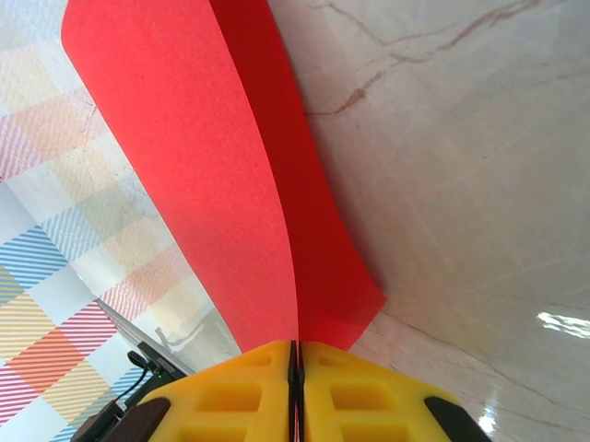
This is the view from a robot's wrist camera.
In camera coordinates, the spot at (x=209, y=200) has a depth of 0.106 m.
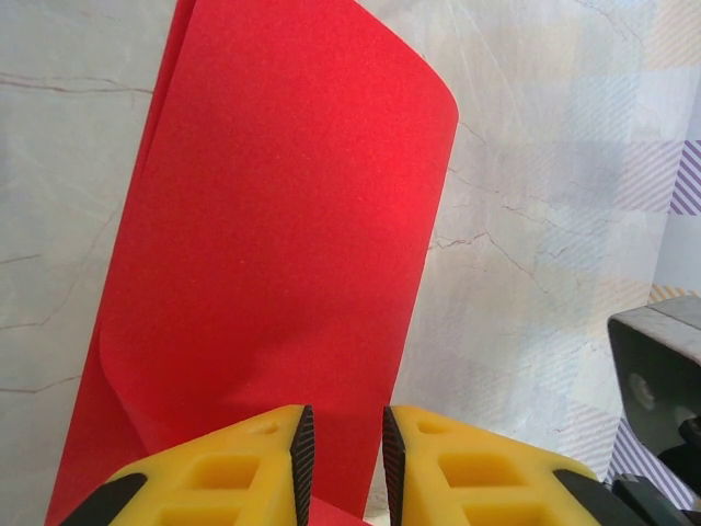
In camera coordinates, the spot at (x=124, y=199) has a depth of 0.079 m.
